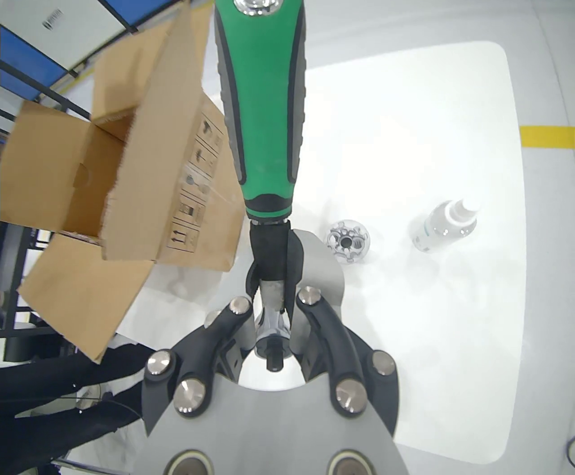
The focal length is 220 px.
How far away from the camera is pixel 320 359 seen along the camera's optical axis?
0.070 meters

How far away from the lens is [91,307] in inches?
9.91

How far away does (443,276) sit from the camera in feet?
0.908

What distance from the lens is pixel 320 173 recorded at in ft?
1.226

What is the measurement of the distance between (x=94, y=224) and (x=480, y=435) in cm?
70.7

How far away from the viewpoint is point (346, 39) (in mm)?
1220

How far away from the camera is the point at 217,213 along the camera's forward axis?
1.127ft

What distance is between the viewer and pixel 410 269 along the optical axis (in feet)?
0.963

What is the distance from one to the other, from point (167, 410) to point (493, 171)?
40.5 cm

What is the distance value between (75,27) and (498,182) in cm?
376.8

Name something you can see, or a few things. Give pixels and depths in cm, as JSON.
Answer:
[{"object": "small white spray bottle", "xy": [442, 225], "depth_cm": 20.3}, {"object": "box", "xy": [90, 158], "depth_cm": 42.2}, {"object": "patterned core", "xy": [347, 240], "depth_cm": 28.5}, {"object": "green-handled screwdriver", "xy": [260, 112], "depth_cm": 6.5}]

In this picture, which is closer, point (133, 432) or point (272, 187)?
point (272, 187)

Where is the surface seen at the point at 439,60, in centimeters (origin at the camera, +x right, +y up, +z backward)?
(25.8, 27.7, -32.5)

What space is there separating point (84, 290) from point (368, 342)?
383mm

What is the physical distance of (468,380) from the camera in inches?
9.57

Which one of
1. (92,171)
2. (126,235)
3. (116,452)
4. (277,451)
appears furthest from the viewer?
(116,452)

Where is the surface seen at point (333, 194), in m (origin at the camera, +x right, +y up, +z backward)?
(0.086, 0.058, -0.358)

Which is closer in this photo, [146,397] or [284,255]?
[146,397]
